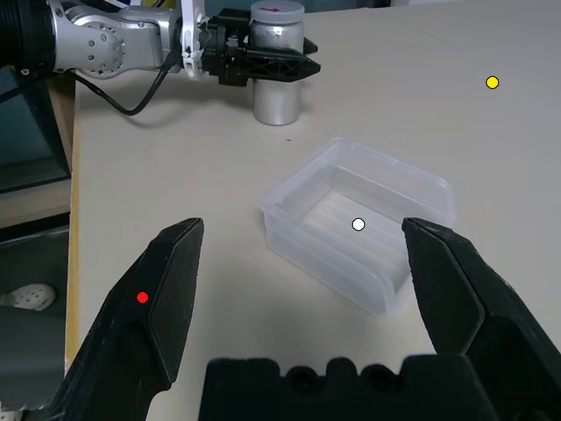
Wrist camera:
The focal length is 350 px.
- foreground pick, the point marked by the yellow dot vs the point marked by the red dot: point marked by the red dot
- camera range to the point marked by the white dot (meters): 0.259
